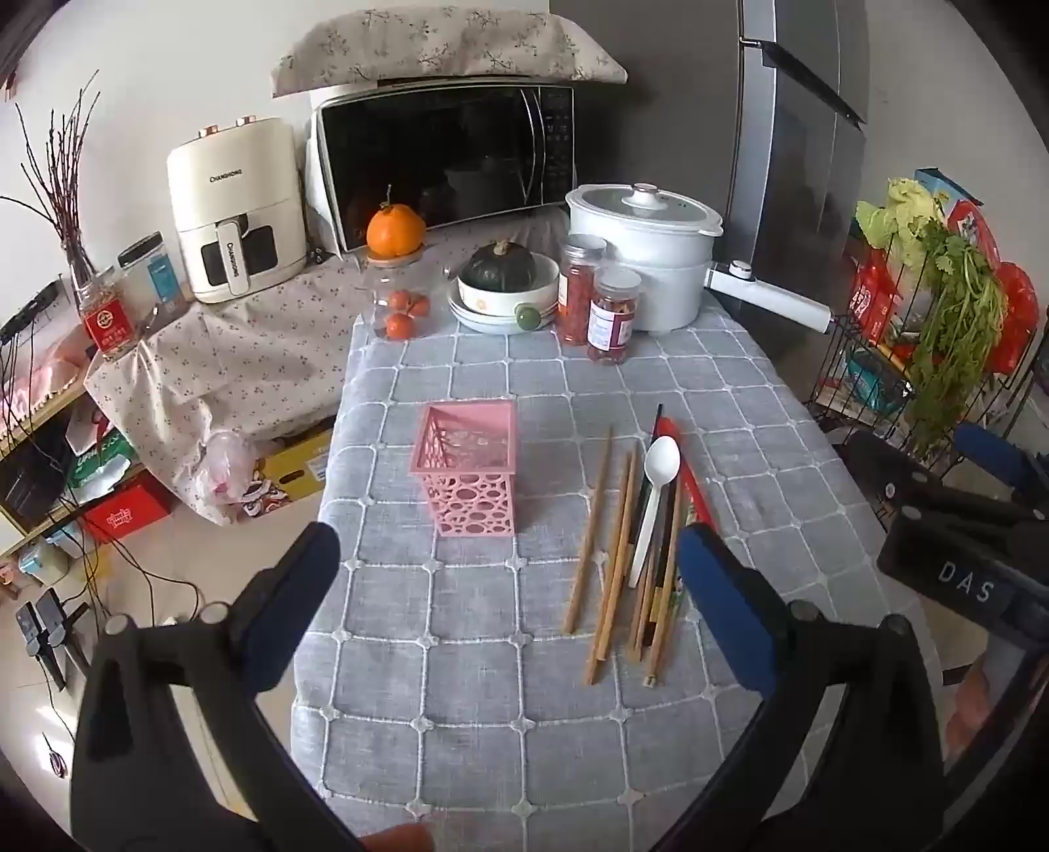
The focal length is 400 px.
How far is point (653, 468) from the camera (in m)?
0.38
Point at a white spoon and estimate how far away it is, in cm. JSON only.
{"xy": [664, 457], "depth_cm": 37.7}
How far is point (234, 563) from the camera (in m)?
0.62
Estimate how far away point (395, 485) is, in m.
0.39
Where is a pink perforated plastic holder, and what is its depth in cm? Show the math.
Position in the image: (464, 457)
Endpoints: (463, 401), (463, 535)
Apparent size = 535 - 401 = 134 px
Real size ≈ 11.6 cm
Depth = focal length · real size / apparent size = 400 · 11.6 / 134 = 34.6 cm
